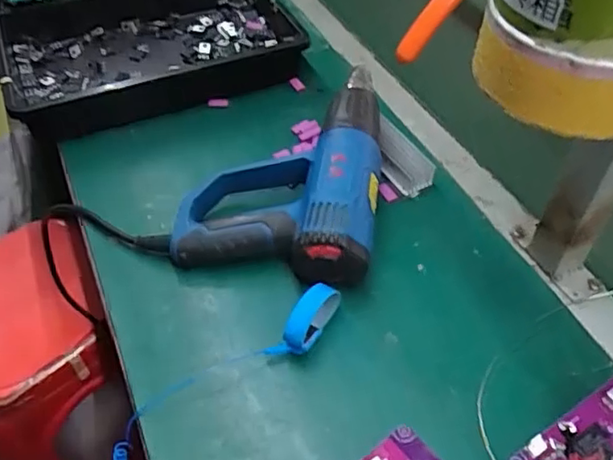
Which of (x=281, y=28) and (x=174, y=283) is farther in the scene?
(x=281, y=28)

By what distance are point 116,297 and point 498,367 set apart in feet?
1.17

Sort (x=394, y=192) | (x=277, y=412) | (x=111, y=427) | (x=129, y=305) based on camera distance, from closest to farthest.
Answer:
1. (x=277, y=412)
2. (x=129, y=305)
3. (x=394, y=192)
4. (x=111, y=427)

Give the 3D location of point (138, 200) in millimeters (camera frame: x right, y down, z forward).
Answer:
(-187, -33, 670)

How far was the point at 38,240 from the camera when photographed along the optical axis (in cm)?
91.9

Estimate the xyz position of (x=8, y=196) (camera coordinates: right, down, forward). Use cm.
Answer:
(-51.6, -5.9, 104.6)

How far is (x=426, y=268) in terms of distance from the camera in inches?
23.45

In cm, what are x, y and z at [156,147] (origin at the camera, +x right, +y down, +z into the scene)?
(-17.4, -9.7, 69.5)

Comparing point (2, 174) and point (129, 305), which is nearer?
point (129, 305)

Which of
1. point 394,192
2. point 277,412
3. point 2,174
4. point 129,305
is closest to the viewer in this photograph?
point 277,412

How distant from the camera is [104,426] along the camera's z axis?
4.337 ft

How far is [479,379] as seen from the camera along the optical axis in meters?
0.53

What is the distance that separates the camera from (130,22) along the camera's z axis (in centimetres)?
82.4

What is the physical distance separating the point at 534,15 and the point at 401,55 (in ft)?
0.30

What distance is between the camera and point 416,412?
50.9 centimetres

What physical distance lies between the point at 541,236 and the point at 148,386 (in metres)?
0.39

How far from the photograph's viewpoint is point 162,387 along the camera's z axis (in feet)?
1.67

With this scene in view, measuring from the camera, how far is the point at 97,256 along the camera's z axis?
0.60m

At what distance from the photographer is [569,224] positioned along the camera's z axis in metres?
0.56

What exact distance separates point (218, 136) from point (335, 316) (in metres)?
0.28

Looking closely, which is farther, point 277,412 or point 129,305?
point 129,305

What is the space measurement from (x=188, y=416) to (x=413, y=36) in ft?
1.16

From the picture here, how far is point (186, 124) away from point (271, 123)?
0.341 ft
